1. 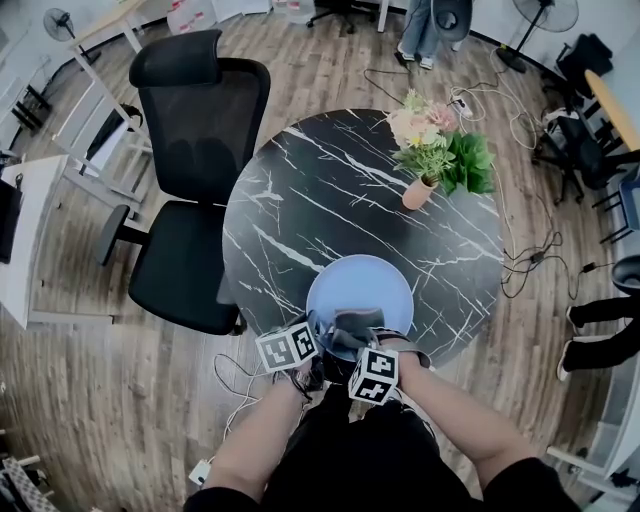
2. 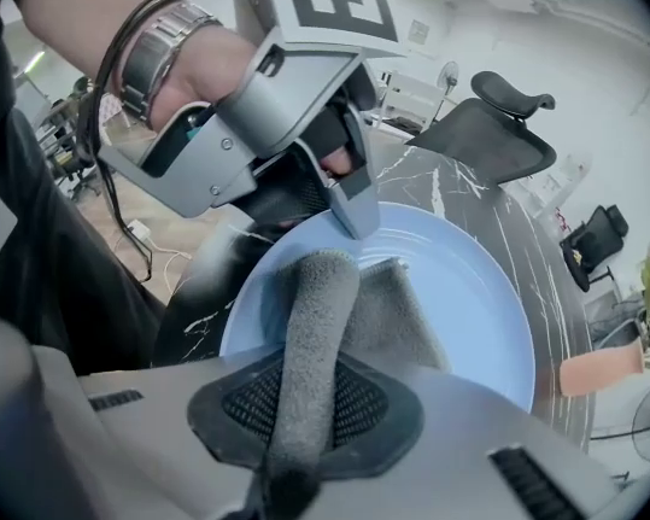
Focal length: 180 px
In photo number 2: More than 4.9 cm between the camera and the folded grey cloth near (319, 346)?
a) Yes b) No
a) Yes

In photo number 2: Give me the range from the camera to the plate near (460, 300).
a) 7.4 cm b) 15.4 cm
b) 15.4 cm

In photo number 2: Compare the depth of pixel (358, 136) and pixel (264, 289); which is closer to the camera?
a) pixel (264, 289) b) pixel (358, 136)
b) pixel (358, 136)

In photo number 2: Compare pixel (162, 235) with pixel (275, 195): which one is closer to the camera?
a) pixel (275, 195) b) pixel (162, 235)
a) pixel (275, 195)

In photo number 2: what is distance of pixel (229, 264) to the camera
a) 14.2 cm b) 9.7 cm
a) 14.2 cm

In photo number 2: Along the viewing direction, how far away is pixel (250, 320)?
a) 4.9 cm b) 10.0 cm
b) 10.0 cm

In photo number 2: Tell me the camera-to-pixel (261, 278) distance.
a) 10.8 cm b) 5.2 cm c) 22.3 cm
a) 10.8 cm

